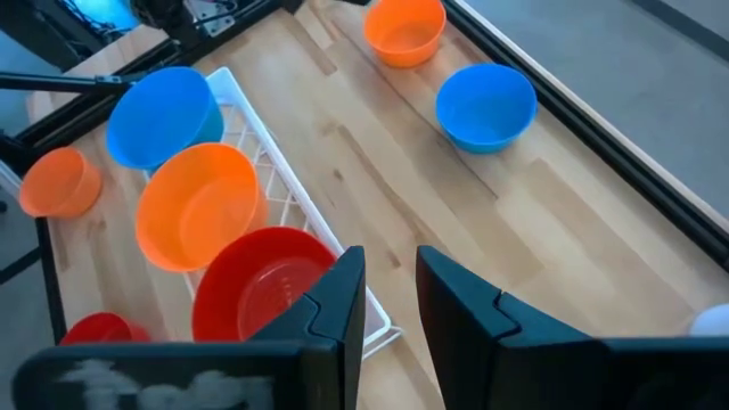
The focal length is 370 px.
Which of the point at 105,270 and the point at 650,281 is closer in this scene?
the point at 650,281

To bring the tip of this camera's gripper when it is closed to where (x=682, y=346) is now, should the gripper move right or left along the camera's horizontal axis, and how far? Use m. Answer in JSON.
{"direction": "right", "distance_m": 0.021}

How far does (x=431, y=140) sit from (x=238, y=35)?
424 mm

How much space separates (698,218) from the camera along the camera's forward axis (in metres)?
0.384

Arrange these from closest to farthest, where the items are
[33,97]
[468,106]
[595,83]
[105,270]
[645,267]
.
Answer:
[645,267] < [468,106] < [105,270] < [33,97] < [595,83]

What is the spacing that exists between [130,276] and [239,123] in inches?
11.97

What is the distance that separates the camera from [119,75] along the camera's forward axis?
692mm

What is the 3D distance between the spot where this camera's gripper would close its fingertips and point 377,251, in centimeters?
35.8

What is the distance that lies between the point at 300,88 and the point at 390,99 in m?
0.151

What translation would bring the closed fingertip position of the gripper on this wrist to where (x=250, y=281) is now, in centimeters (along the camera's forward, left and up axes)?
(20.2, 10.5, -4.8)

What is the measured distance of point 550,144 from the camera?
465 mm

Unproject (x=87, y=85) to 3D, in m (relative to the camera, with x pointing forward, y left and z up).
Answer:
(0.611, 0.458, 0.194)

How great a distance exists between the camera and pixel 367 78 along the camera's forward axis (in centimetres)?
57.1

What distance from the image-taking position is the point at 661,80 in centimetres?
132.1

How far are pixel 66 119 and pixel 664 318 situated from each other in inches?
37.05

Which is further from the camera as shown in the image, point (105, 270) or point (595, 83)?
point (595, 83)

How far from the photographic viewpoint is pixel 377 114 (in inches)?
21.29

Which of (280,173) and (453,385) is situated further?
(280,173)

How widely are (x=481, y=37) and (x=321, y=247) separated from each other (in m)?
0.427

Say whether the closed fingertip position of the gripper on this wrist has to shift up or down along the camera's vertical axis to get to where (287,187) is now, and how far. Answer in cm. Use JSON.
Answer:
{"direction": "up", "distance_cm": 3.4}

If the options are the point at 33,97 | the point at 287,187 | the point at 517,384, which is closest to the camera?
the point at 517,384

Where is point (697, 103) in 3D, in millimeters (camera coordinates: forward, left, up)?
(1263, -1149, 343)

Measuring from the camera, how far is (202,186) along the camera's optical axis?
0.366 metres

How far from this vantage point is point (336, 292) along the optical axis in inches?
2.97

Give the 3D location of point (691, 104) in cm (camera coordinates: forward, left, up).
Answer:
(126.5, -113.2, 34.0)

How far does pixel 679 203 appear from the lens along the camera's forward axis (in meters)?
0.392

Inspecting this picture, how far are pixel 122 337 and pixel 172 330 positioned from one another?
0.233 feet
